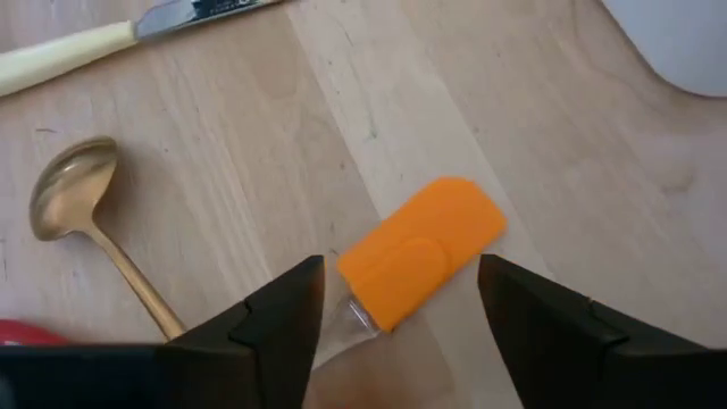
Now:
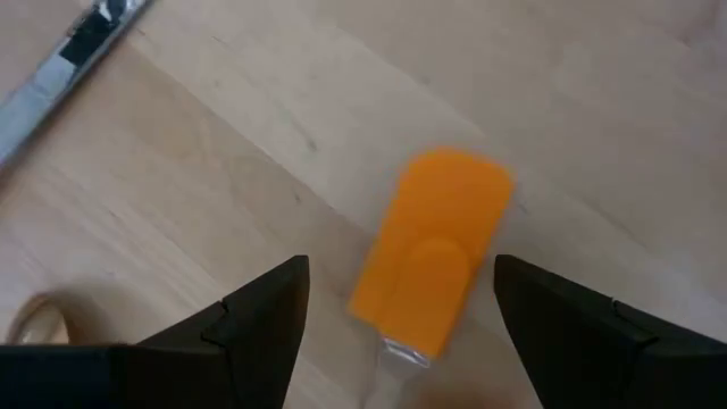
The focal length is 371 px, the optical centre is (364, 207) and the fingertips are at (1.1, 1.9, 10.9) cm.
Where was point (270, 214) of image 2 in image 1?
[316, 168]
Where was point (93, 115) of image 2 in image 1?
[228, 41]
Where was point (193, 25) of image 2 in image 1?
[337, 20]
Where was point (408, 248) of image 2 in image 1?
[404, 240]
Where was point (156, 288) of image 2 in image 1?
[194, 178]
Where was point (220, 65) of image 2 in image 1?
[339, 52]
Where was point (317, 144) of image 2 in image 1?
[377, 135]
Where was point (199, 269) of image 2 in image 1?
[236, 181]
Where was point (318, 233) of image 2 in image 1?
[343, 199]
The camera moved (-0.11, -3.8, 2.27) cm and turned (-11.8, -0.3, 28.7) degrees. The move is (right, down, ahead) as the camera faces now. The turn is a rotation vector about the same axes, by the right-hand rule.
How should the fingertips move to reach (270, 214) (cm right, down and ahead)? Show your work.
Match in image 1: (316, 168)
Lens distortion: small
With the camera's turn undone = (316, 168) rotated by (11.8, 0.3, -28.7) degrees = (284, 120)
Disparity in y = 120 - 214 = -94 px
Pixels from centre = 120 - 207 = -87 px
Depth = (focal length × move down - pixels from centre × move ahead) / disparity = (371 × (-3.8) - (-87) × 2.27) / (-94) = (-1409.8 - (-197.49)) / (-94) = -1212.31 / (-94) = 12.9 cm
Right of the camera = (x - centre x) × depth / focal length = (270 - 364) × 12.9 / 371 = -3.3 cm
Down from the camera = (y - centre y) × depth / focal length = (214 - 207) × 12.9 / 371 = 0.2 cm
From the fingertips = (right, down, depth) - fingertips = (-3.3, 0.2, 12.9) - (1.1, 1.9, 10.9) = (-4.4, -1.7, 2.0) cm
Between the fingers? no
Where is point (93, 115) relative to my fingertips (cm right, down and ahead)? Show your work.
Match in image 1: (228, 41)
Lens distortion: small
With the camera's turn undone = (228, 41) rotated by (11.8, 0.3, -28.7) degrees = (128, 42)
Disparity in y = 42 - 115 = -73 px
Pixels from centre = 42 - 207 = -165 px
Depth = (focal length × move down - pixels from centre × move ahead) / disparity = (371 × (-3.8) - (-165) × 2.27) / (-73) = (-1409.8 - (-374.55)) / (-73) = -1035.25 / (-73) = 14.2 cm
Right of the camera = (x - centre x) × depth / focal length = (93 - 364) × 14.2 / 371 = -10.4 cm
Down from the camera = (y - centre y) × depth / focal length = (115 - 207) × 14.2 / 371 = -3.5 cm
From the fingertips = (right, down, depth) - fingertips = (-10.4, -3.5, 14.2) - (1.1, 1.9, 10.9) = (-11.5, -5.4, 3.3) cm
Between the fingers? no
